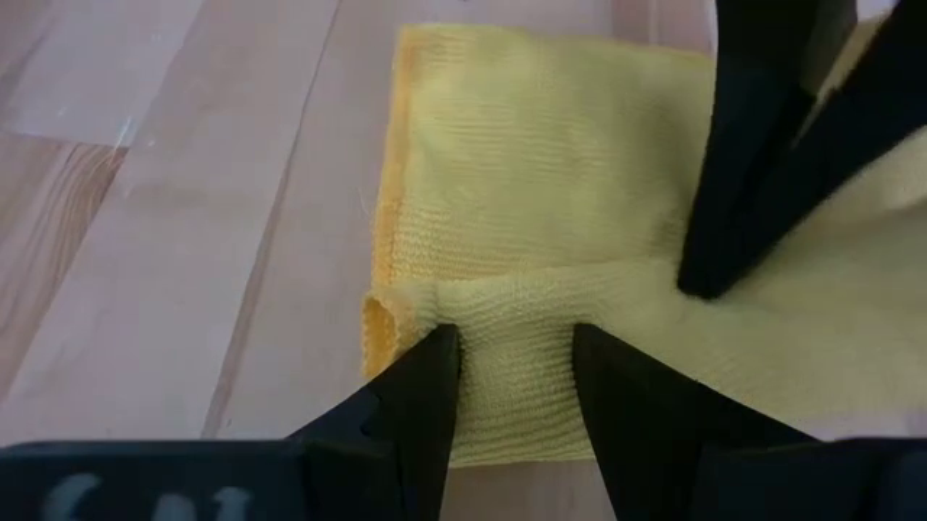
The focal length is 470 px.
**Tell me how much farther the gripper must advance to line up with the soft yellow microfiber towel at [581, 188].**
About 0.03 meters.

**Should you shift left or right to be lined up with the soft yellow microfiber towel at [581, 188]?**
Right, judging by the image.

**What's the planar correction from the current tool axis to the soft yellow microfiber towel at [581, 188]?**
You'd move 0.02 meters to the right and 0.03 meters up.

